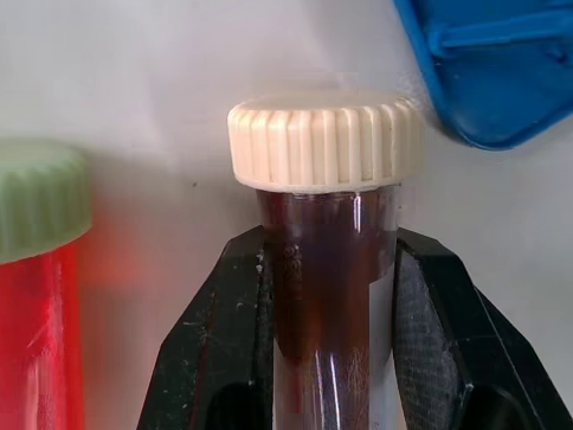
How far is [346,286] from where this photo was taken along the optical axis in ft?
0.275

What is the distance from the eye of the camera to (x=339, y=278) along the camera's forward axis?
0.084 m

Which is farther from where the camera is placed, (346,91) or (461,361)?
(346,91)

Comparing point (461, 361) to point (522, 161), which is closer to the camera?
point (461, 361)

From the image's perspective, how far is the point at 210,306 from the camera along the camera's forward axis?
7.6 centimetres

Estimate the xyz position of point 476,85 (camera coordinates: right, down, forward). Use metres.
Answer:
(0.040, -0.027, 0.097)

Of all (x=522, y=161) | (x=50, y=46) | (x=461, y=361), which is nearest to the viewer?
(x=461, y=361)

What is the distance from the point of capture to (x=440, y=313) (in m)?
0.070

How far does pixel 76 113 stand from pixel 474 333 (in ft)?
0.259

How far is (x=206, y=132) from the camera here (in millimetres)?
92

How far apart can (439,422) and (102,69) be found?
0.083 meters

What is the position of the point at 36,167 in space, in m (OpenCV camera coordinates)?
(-0.039, -0.007, 0.071)

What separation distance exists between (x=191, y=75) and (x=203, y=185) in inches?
0.85

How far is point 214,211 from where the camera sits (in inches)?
3.75

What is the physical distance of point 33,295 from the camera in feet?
0.245

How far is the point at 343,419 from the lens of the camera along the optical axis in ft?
0.298

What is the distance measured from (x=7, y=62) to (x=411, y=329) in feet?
0.288

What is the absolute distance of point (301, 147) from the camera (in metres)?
0.077

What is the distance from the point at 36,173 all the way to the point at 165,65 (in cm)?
3.3

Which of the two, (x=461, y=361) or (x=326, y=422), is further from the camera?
(x=326, y=422)

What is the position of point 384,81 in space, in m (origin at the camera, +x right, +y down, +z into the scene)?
(0.021, -0.029, 0.099)

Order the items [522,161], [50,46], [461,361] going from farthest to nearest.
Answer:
[522,161], [50,46], [461,361]
